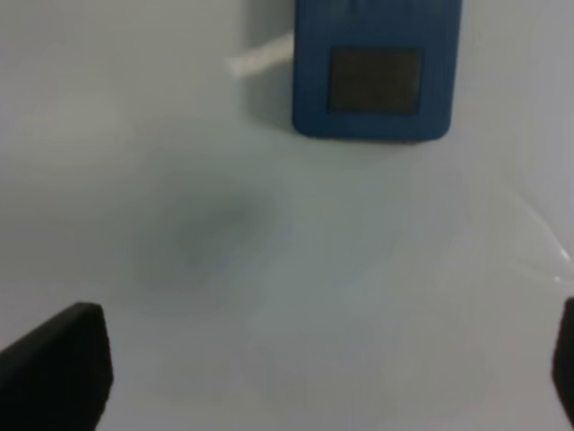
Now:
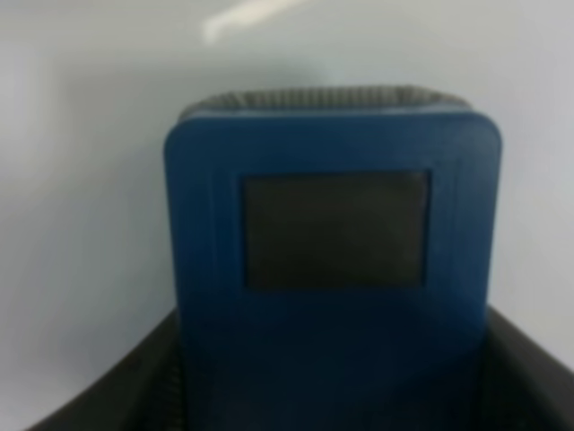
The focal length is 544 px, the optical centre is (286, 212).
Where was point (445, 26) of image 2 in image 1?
out of view
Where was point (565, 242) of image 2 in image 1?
out of view
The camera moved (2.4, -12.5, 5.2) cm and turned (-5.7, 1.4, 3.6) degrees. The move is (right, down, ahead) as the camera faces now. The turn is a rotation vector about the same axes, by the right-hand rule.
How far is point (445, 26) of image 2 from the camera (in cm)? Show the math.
In image 1: out of view, so can't triangulate
Depth by eye ≈ 12.1 cm
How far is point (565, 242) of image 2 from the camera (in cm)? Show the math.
In image 1: out of view, so can't triangulate
Depth by eye ≈ 13.0 cm
